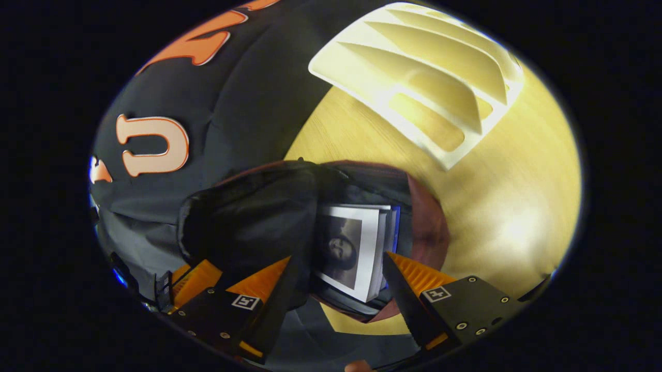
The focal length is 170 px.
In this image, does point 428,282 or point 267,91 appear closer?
point 428,282

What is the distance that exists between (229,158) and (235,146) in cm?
6.6

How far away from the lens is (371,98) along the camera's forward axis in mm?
269

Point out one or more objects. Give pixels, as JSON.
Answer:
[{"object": "bag", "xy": [258, 217]}]

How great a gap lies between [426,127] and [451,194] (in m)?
0.13

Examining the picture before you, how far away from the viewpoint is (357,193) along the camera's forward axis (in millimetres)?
279

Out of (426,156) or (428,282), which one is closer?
(428,282)

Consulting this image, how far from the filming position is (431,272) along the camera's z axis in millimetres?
90

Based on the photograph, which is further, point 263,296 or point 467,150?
point 467,150

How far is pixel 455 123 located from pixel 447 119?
0.02m

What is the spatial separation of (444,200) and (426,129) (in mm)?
132

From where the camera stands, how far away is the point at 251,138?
0.47m

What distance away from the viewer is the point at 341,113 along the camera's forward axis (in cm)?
41.6

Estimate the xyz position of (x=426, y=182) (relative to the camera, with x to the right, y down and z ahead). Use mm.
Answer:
(145, -13, 226)

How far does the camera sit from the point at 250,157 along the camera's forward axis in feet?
1.79

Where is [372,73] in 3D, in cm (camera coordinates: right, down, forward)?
(7.3, -24.1, 22.7)

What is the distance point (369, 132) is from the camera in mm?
334

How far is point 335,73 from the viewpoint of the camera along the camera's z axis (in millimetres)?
209
